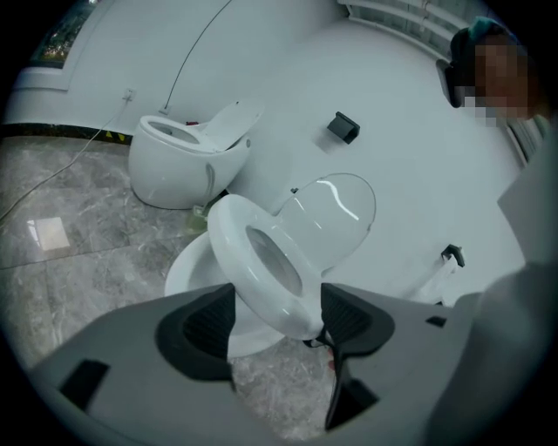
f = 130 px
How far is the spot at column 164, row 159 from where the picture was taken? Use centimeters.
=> 42.8cm.
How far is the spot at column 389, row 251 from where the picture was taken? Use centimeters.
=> 66.5cm.
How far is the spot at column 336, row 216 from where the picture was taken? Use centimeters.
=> 51.9cm.
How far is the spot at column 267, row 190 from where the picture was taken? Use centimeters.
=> 98.2cm.
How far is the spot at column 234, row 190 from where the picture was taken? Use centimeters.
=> 112.1cm.
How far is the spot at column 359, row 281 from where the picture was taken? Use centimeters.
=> 75.7cm.
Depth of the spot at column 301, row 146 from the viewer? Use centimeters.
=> 83.6cm.
